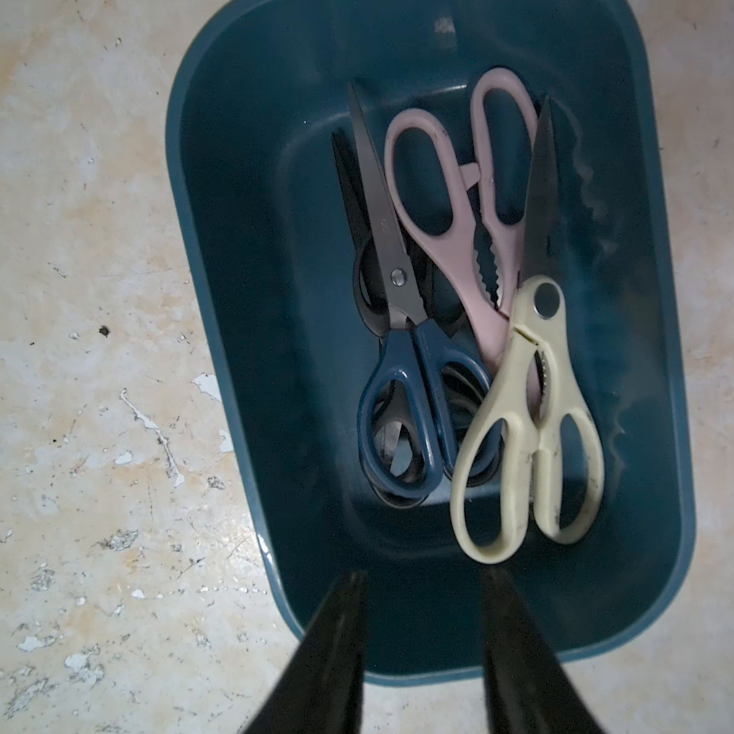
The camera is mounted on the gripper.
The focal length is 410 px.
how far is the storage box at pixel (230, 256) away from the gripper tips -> approx 132 mm
